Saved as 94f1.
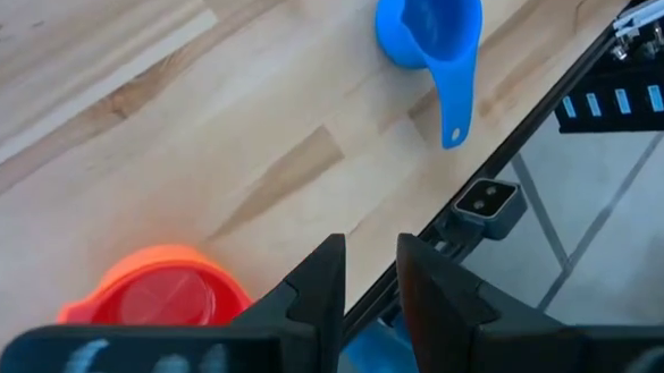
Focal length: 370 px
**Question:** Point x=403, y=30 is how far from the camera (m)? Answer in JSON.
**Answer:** {"answer_m": 0.249}

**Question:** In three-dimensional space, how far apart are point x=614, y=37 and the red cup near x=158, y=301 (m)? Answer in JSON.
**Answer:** {"answer_m": 0.561}

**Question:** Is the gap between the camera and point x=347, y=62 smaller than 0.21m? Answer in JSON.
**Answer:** {"answer": false}

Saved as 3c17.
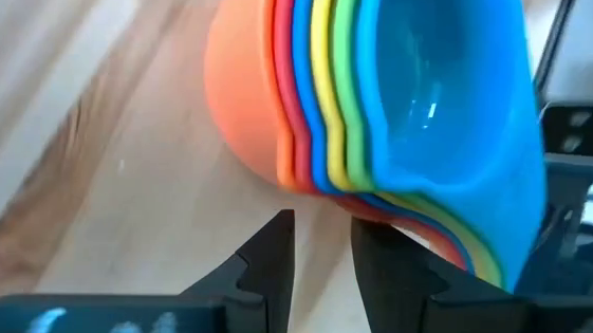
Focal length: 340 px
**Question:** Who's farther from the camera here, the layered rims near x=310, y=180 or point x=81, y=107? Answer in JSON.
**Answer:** {"answer": "point x=81, y=107"}

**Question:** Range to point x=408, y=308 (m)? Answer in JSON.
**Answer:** {"answer_m": 0.066}

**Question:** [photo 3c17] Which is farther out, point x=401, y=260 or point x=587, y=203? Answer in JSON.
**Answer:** {"answer": "point x=587, y=203"}

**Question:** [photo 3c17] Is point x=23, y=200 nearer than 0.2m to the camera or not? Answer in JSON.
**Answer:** {"answer": true}

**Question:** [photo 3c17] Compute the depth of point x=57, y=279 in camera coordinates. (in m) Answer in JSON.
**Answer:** {"answer_m": 0.095}

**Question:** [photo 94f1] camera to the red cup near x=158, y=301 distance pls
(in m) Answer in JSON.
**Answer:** {"answer_m": 0.225}

